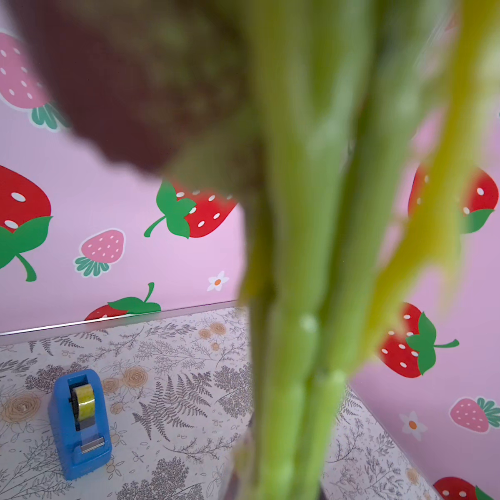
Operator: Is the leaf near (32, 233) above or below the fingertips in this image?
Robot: above
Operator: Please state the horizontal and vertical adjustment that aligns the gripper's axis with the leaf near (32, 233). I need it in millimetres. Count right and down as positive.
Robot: [-332, 54]
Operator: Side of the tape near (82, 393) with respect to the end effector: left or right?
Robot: left
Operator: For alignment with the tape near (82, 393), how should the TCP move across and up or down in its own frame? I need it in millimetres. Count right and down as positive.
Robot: [-259, 229]
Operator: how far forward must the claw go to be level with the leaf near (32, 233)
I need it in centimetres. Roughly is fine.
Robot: 29
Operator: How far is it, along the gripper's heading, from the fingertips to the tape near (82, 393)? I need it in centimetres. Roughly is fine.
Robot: 20
